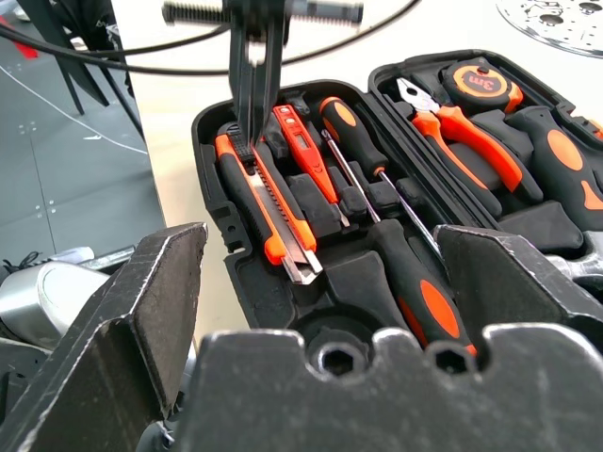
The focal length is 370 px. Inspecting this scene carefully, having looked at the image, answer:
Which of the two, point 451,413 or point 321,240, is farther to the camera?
point 321,240

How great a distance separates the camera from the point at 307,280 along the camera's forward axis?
0.673 feet

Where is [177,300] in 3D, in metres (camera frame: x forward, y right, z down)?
(0.077, -0.025, 0.016)

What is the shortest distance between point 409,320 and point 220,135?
18.0 cm

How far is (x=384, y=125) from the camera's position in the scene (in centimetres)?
27.6

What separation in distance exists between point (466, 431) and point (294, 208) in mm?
196

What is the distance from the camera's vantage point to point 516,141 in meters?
0.270

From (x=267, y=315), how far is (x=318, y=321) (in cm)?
2.8

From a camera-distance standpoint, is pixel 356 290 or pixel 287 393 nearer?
pixel 287 393

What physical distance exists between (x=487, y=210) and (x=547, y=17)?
0.344m

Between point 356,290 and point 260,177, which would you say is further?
point 260,177

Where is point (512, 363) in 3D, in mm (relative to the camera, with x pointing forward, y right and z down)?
(48, 28, 18)

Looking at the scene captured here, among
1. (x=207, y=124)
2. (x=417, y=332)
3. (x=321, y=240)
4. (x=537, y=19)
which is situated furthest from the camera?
(x=537, y=19)

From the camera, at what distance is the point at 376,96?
297 millimetres

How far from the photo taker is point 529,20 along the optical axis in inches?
16.87

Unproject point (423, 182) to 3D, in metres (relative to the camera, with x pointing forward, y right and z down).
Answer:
(0.248, 0.082, -0.027)

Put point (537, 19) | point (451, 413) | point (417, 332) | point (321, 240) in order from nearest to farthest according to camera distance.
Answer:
1. point (451, 413)
2. point (417, 332)
3. point (321, 240)
4. point (537, 19)

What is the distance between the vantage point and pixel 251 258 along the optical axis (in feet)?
0.702

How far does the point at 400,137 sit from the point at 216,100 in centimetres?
17.2

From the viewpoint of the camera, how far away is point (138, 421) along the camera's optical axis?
65 millimetres

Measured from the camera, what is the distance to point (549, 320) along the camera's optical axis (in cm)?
6.1

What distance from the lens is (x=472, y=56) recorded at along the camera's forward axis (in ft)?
1.105

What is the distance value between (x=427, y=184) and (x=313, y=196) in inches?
2.96
